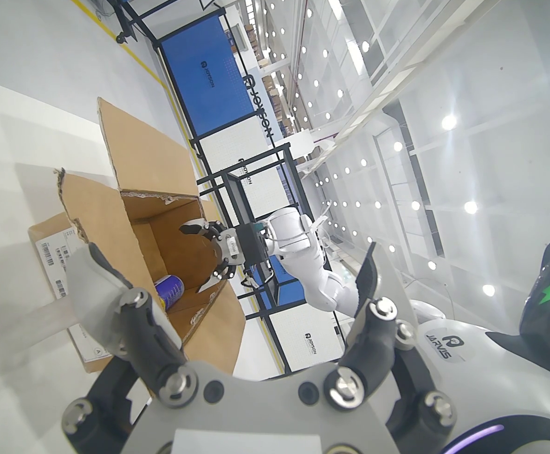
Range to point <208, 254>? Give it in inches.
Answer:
22.7
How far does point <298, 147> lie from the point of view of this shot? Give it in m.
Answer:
5.004
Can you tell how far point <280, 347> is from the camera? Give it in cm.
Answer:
353.2
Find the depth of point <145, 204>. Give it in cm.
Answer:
41.3
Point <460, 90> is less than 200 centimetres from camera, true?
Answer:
No.
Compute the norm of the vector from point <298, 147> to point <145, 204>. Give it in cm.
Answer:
496.0
